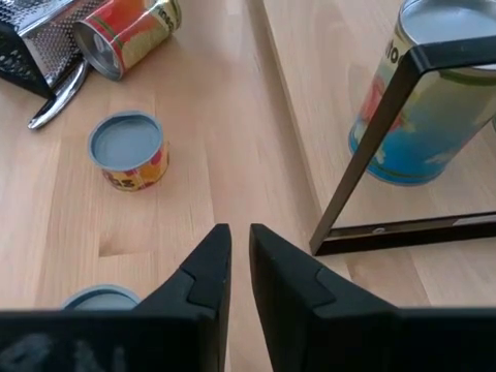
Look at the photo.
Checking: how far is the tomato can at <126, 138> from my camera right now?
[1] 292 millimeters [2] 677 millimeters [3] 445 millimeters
1
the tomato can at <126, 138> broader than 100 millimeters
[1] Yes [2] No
2
